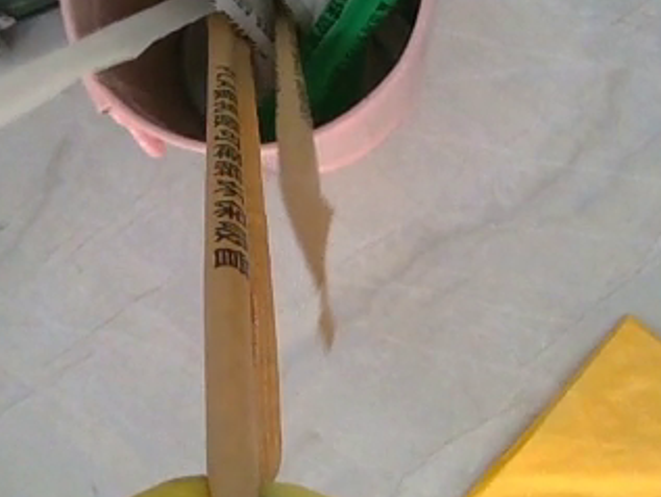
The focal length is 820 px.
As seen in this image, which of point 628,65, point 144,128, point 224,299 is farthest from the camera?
point 628,65

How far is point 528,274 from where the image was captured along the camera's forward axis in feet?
1.002

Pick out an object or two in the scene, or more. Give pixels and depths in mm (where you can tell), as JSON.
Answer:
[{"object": "brown paper-wrapped stick", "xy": [228, 237], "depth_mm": 111}, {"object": "pink cup", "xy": [370, 132]}]

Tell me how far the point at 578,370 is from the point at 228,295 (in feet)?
0.742

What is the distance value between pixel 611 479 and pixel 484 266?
84 millimetres

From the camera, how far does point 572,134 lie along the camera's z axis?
0.302 metres

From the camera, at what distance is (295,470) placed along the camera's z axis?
31.6cm

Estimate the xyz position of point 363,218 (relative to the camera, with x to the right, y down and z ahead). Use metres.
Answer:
(0.012, -0.011, 0.310)

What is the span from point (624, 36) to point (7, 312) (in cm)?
25.7

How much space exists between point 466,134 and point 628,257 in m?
0.071

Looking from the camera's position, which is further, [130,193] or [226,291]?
[130,193]

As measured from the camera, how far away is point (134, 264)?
31.9 cm

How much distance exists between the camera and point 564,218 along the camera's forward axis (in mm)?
304

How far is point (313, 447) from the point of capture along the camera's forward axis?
0.315 meters

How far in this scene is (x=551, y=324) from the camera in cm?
30.6

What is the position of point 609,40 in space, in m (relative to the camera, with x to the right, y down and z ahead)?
(0.097, -0.073, 0.300)

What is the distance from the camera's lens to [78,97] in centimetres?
31.8
